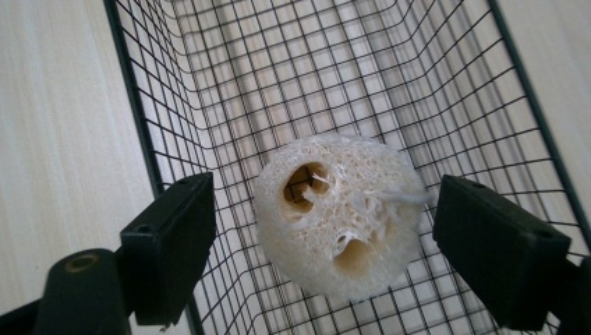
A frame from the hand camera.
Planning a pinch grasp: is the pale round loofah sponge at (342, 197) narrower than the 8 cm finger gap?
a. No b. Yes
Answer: b
